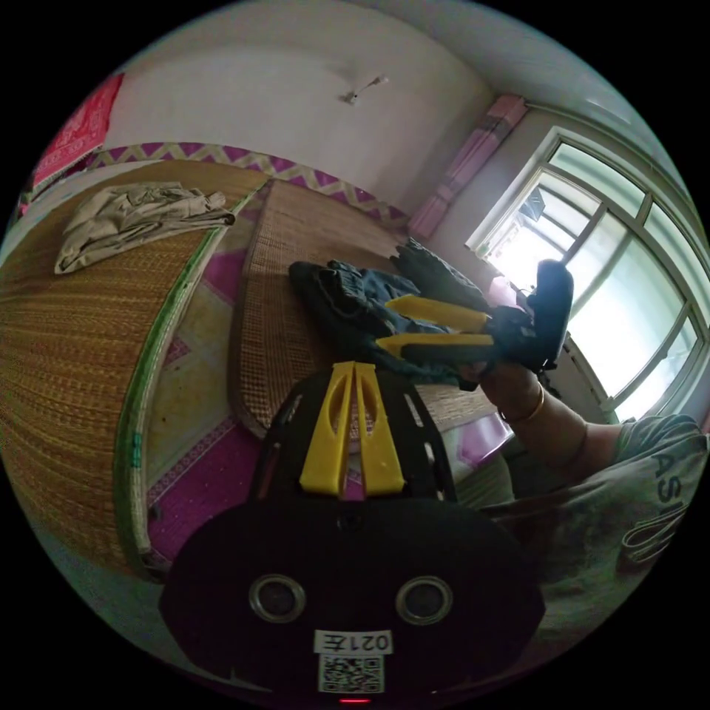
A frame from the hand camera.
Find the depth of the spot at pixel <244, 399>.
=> I'd say 23.5 cm.
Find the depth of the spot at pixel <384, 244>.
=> I'd say 124.2 cm.
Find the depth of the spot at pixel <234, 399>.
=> I'd say 23.5 cm.
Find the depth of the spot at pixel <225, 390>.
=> I'd say 24.2 cm.
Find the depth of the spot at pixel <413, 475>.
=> I'd say 6.3 cm.
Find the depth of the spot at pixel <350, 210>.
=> I'd say 161.6 cm.
